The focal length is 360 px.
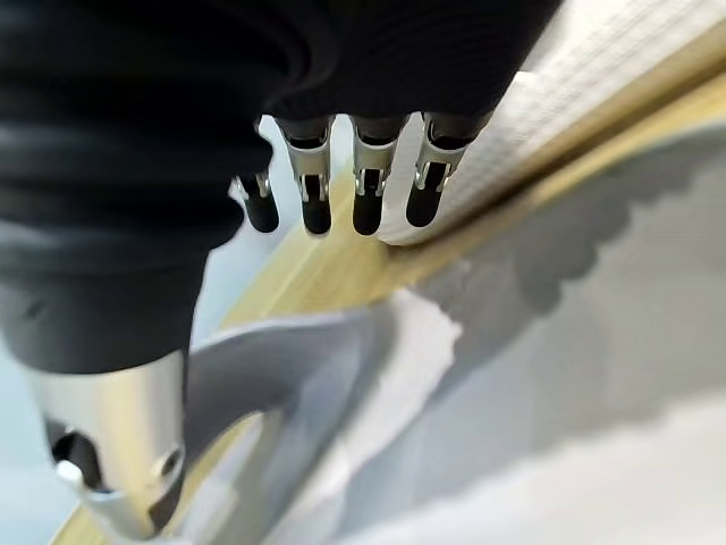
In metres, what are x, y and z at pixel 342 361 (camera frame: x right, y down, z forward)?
(-0.002, 0.037, 0.185)

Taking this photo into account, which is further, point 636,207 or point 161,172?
point 636,207

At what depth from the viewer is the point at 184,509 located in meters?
0.191

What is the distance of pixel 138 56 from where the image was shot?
4.0 centimetres

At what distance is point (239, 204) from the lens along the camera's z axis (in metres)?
0.062

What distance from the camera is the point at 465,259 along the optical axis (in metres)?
0.181

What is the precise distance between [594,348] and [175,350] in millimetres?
118

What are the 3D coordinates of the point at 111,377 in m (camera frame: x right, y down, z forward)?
(-0.039, 0.015, 0.060)

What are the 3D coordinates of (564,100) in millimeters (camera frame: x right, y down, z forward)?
(101, -87, 166)

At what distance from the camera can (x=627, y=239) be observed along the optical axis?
0.126 metres

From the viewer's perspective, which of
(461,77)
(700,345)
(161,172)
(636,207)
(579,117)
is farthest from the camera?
(579,117)

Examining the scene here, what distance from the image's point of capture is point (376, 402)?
0.160 meters

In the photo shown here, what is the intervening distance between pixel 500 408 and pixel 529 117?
13.9 centimetres

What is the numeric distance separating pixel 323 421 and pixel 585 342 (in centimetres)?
11.3

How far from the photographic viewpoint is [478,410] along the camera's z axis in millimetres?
127

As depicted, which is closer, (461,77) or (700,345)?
(461,77)

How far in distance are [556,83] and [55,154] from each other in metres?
0.192

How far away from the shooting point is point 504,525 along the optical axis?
0.099 meters

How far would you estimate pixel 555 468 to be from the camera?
100mm

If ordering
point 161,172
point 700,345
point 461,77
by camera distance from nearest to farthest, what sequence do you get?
point 161,172, point 461,77, point 700,345

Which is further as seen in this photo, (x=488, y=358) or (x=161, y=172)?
(x=488, y=358)

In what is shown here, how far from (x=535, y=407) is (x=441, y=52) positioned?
0.338 feet

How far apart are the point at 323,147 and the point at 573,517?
13.5 centimetres
